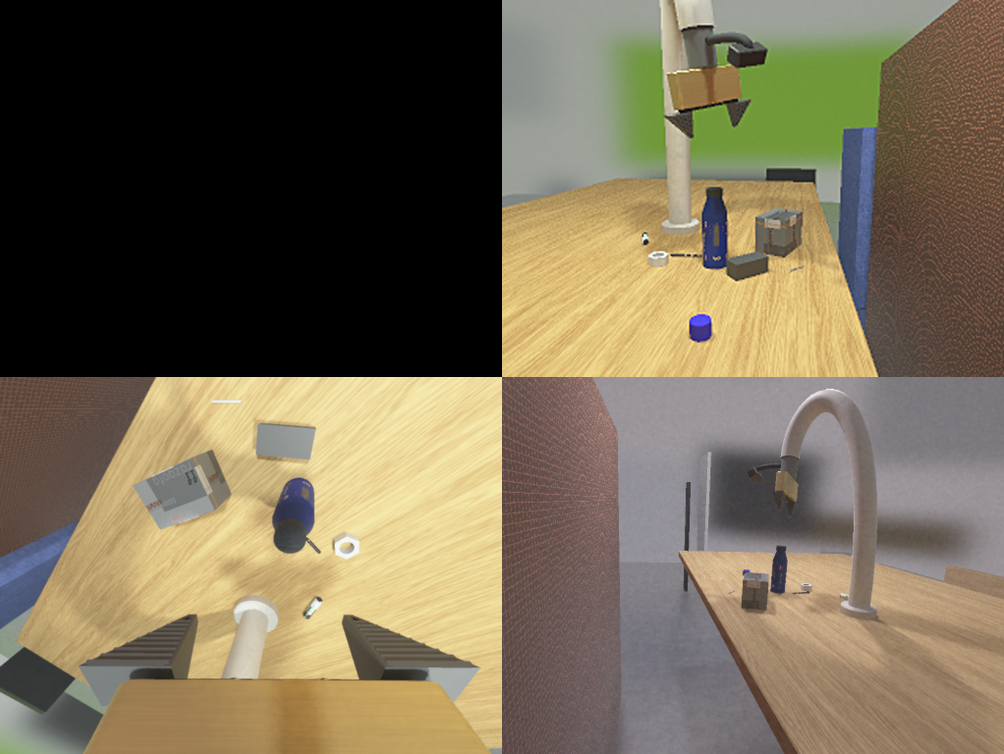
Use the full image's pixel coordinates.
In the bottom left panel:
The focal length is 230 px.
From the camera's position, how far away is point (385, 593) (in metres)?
0.382

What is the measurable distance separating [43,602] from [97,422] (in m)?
0.578

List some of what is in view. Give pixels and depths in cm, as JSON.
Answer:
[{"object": "battery", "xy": [312, 607], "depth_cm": 41.5}, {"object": "box", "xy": [184, 490], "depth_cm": 28.1}, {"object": "nut", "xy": [347, 551], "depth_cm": 34.8}, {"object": "block", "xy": [285, 440], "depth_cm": 26.8}, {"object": "bottle", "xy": [293, 515], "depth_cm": 22.0}]

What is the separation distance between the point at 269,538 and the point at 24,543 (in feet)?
3.781

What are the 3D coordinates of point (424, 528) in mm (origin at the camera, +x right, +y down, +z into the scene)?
(236, -51, 313)

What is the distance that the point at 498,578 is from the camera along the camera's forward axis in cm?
32.8

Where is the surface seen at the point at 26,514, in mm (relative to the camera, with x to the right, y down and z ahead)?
(-808, -182, 829)

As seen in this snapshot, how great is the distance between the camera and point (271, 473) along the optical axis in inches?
12.50

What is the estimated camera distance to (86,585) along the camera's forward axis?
0.550 m

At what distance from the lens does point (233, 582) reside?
1.454 ft

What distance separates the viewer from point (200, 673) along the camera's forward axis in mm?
661

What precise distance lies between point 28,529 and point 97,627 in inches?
24.10

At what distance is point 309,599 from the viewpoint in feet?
1.387

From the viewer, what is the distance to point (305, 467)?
30.5 cm

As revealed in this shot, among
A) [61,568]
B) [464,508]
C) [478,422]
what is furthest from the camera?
[61,568]

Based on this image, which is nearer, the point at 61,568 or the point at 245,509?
the point at 245,509

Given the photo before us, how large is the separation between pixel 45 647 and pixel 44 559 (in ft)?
2.287

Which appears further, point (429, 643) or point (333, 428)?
point (429, 643)
